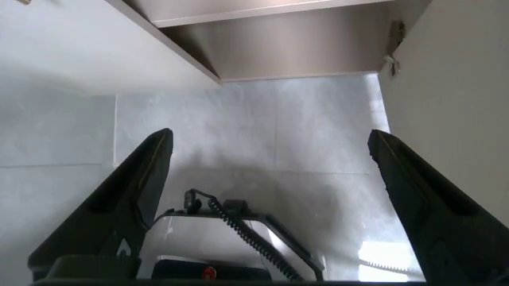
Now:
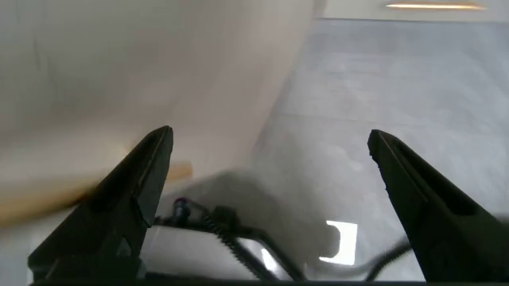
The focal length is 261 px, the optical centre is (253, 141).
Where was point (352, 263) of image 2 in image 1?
out of view
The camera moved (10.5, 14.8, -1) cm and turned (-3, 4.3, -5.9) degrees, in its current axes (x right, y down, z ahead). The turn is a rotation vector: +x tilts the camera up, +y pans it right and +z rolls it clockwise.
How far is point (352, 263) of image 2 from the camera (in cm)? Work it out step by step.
Match in image 1: out of view, so can't triangulate
Depth: about 68.5 cm
